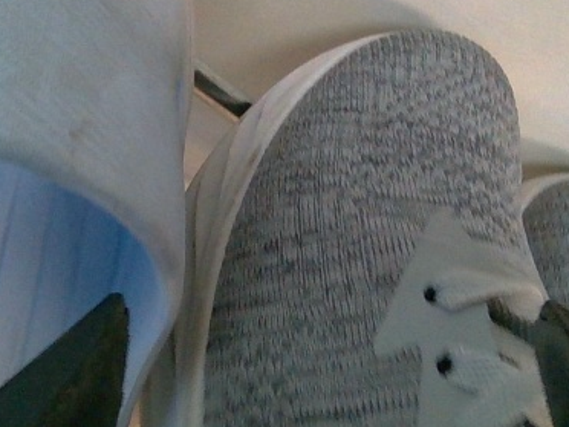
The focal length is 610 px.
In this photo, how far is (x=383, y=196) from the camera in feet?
0.423

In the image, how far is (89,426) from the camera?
8.6cm

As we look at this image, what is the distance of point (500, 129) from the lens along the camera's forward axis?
158mm

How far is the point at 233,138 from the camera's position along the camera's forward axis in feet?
0.493

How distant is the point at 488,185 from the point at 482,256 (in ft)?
0.079

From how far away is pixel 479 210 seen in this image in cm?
13.4

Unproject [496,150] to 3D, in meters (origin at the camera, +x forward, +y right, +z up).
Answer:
(0.152, 0.053, 0.016)

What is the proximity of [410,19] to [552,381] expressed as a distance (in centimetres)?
11.6

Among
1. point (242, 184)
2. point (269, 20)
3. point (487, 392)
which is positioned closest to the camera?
point (487, 392)

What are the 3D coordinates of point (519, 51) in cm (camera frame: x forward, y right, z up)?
(18.1, 7.1, 4.9)

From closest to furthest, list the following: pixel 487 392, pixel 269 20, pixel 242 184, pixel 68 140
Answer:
1. pixel 68 140
2. pixel 487 392
3. pixel 242 184
4. pixel 269 20

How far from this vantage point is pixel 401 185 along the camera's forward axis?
131mm

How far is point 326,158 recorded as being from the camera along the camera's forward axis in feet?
0.446

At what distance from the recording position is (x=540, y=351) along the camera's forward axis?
0.101 meters

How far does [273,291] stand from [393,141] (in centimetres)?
4.4

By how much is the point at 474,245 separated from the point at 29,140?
8.8 cm

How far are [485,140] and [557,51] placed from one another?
52mm

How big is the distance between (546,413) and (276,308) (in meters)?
0.052

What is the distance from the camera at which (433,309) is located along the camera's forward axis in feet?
0.369

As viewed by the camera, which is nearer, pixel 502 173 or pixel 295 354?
pixel 295 354

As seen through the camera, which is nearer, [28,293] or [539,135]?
[28,293]

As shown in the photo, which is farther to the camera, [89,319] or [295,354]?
[295,354]

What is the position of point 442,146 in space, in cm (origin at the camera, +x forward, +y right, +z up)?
(14.2, 3.7, 1.6)
